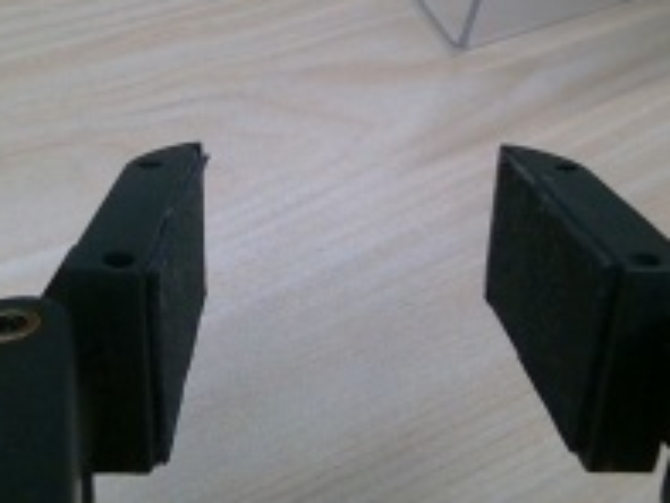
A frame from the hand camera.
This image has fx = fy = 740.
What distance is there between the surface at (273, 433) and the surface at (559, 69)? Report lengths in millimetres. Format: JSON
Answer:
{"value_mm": 134}
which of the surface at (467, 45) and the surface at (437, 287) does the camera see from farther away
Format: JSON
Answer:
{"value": "surface at (467, 45)"}
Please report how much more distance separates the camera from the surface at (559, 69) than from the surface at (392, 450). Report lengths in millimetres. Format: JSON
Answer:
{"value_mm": 59}
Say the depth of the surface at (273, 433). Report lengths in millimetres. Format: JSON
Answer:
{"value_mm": 154}
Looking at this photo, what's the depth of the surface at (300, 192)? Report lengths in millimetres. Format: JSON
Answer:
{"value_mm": 184}
